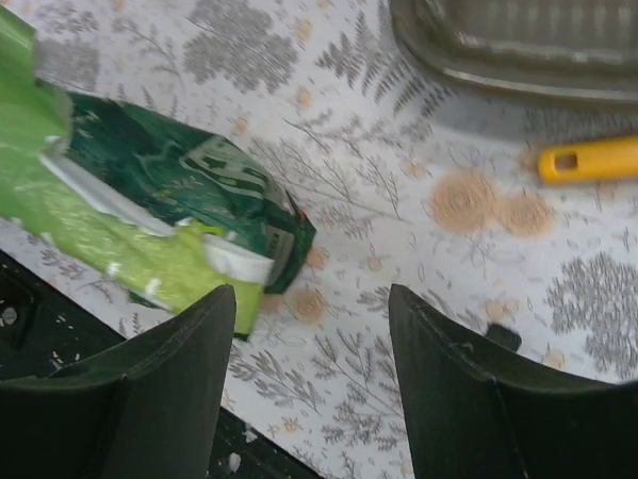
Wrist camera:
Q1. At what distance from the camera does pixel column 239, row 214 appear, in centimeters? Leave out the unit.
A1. 24.2

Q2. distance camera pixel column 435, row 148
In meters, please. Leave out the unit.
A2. 0.306

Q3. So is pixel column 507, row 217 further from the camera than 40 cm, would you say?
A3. no

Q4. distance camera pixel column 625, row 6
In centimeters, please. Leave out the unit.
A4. 19.9

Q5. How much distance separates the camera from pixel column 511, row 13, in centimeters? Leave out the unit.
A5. 21.5

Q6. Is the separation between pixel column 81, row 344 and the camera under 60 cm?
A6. yes

